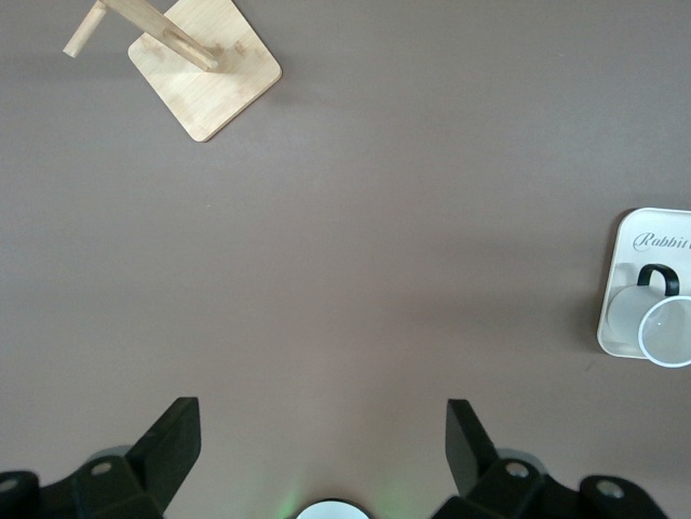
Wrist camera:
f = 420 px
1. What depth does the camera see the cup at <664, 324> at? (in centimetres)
around 60.1 centimeters
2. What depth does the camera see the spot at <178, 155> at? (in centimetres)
around 61.3 centimeters
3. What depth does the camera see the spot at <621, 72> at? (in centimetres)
around 55.8 centimeters
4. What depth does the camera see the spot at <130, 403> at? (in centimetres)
around 69.1 centimeters
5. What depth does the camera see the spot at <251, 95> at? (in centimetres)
around 58.4 centimeters
